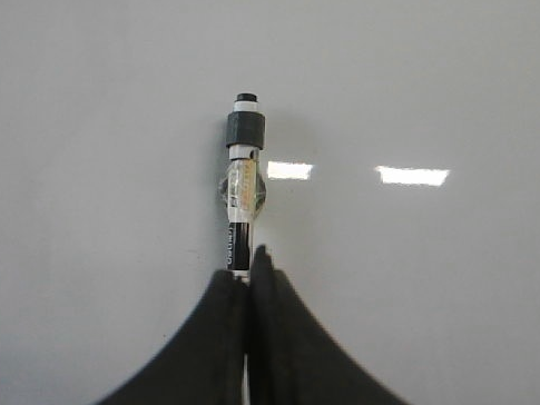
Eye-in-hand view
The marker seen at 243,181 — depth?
Approximately 32.5 cm.
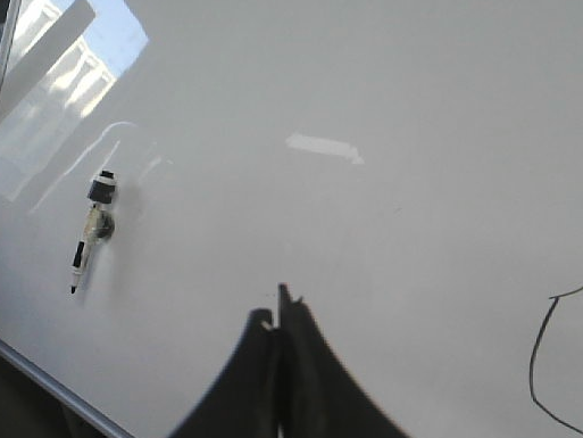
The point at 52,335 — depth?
Approximately 66.5 cm.
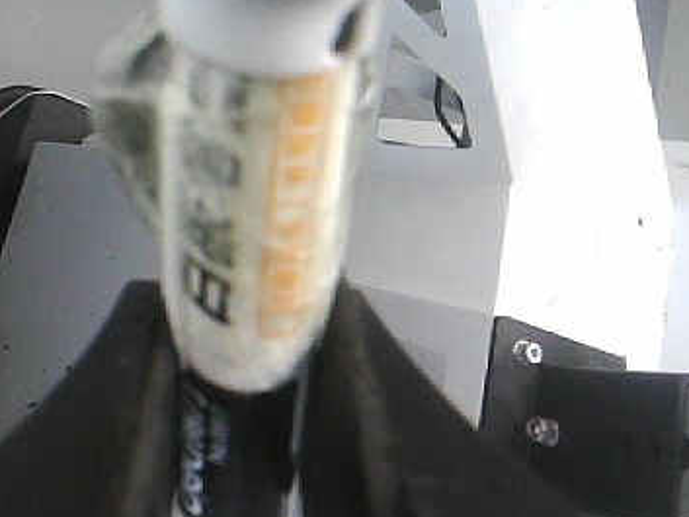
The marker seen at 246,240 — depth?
Approximately 9.3 cm.
